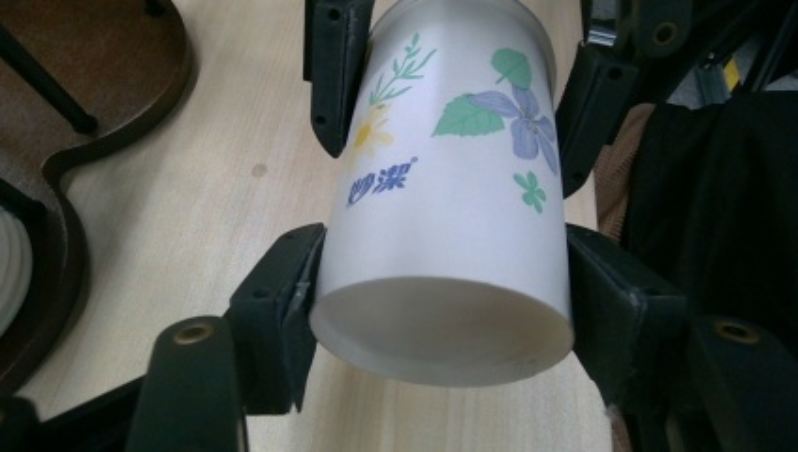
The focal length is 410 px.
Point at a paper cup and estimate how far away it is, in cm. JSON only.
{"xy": [441, 311], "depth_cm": 6.6}
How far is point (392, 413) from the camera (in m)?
0.142
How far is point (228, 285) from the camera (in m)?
0.150
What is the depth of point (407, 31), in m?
0.093
